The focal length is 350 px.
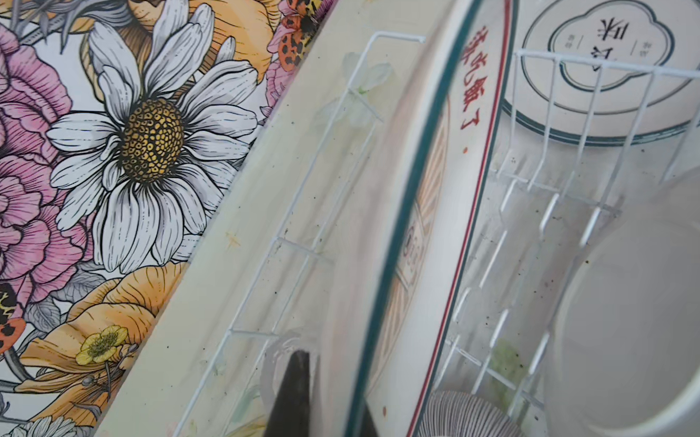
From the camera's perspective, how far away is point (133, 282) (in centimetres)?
48.9

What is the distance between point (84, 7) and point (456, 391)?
0.466 m

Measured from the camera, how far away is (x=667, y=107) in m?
0.291

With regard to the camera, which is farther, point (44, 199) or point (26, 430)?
point (26, 430)

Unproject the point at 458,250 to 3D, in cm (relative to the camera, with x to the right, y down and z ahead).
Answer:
(5.5, 1.4, 19.3)

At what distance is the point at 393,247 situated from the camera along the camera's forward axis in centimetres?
6.9

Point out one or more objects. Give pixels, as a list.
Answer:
- upright plate (424, 194)
- dish rack (648, 73)

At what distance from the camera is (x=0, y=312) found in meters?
0.379

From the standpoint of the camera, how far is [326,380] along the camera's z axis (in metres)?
0.072

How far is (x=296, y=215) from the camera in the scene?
17.61 inches

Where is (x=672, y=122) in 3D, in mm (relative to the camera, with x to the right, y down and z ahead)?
(245, -71, 286)

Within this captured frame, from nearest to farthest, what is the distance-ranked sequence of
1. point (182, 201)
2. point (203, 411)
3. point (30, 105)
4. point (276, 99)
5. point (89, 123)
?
1. point (30, 105)
2. point (89, 123)
3. point (203, 411)
4. point (182, 201)
5. point (276, 99)

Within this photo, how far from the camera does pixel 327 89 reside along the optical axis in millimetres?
473

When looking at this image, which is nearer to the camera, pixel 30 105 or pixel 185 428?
pixel 30 105

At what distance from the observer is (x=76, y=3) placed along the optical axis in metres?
0.299

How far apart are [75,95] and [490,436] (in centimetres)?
45.9

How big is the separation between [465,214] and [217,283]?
38.9 cm
